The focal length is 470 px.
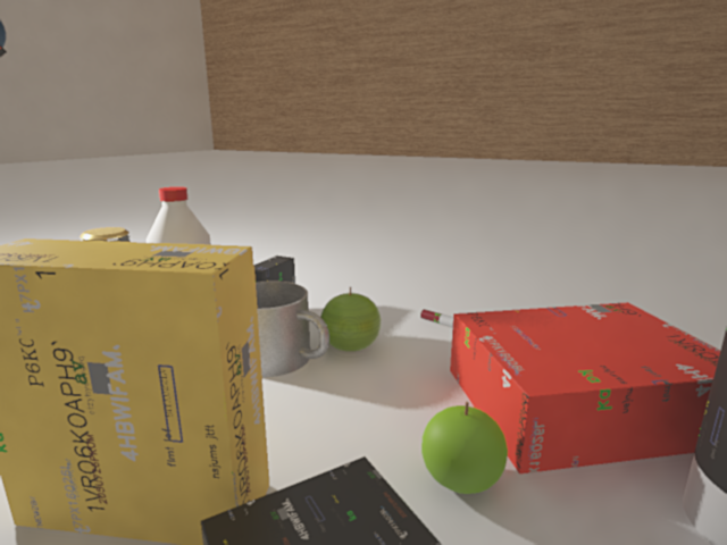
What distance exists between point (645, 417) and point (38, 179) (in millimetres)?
2639

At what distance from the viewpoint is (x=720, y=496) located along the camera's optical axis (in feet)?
0.97

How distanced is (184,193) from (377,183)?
1.64m

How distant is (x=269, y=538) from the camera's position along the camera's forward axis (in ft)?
0.76

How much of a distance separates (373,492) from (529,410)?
14.6cm

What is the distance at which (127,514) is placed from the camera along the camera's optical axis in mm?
300

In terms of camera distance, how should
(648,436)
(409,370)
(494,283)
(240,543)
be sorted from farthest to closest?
(494,283) > (409,370) > (648,436) > (240,543)

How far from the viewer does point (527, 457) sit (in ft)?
1.18

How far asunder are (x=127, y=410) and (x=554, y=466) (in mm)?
309

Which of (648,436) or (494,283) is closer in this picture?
(648,436)

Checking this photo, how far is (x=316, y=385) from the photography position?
486mm

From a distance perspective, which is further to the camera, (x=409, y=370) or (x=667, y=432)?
(x=409, y=370)

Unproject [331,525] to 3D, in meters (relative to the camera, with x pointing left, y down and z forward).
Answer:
(0.017, 0.129, 0.240)

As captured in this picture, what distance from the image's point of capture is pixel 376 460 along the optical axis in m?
0.38

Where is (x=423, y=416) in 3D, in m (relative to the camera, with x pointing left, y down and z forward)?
(-0.055, 0.133, 0.436)

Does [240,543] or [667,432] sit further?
[667,432]

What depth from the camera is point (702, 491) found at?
0.31 m

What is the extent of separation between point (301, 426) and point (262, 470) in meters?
0.09

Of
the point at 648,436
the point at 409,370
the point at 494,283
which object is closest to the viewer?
the point at 648,436

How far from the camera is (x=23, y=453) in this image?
296 mm

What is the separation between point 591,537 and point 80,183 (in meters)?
2.37

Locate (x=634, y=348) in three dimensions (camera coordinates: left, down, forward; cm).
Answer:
(-24.0, 6.7, 41.7)

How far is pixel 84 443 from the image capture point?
0.29 metres
